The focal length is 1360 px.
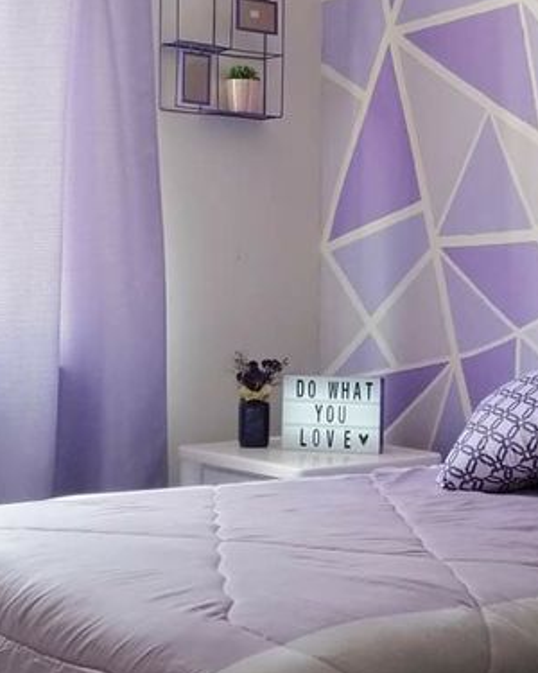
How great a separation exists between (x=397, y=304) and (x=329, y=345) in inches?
14.8

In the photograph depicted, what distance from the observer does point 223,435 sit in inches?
177

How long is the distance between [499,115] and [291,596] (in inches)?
92.2

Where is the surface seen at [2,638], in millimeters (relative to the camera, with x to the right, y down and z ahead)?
(-404, 458, 2147)

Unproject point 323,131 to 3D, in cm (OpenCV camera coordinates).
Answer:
(19, -71, 468)

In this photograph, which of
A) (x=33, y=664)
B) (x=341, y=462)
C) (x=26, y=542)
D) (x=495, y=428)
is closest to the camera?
(x=33, y=664)

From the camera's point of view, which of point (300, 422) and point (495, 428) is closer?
point (495, 428)

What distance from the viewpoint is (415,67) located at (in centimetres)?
431

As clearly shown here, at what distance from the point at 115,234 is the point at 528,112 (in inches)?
49.8

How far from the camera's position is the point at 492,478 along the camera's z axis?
318 centimetres

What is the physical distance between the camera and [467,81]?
4.13 metres

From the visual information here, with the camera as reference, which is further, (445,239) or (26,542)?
(445,239)

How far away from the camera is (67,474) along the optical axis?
4025 millimetres

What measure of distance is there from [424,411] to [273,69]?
1.26 m

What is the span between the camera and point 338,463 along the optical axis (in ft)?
12.7

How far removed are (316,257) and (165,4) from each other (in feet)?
3.34

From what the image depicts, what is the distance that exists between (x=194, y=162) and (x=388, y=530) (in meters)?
2.02

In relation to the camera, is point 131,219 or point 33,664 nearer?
point 33,664

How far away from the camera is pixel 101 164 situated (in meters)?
3.98

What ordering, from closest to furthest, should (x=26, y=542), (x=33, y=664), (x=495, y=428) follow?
1. (x=33, y=664)
2. (x=26, y=542)
3. (x=495, y=428)

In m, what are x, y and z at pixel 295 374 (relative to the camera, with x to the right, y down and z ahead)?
(0.09, 0.13, 4.61)

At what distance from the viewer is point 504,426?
322cm

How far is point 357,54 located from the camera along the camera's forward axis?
14.9 feet
